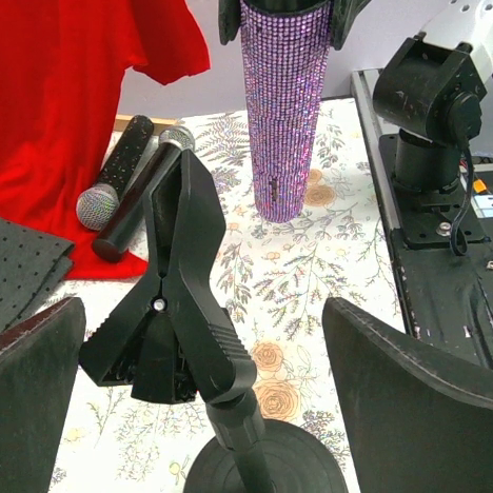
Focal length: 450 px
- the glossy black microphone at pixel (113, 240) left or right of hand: Left
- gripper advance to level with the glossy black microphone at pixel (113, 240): 0.233m
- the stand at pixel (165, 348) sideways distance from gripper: Left by 0.012m
